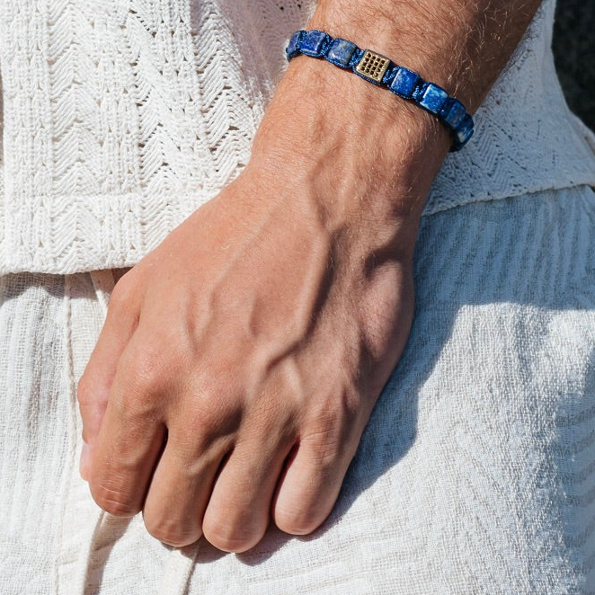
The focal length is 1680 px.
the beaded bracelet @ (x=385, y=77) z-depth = 54.9cm
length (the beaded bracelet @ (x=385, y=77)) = 6.6cm
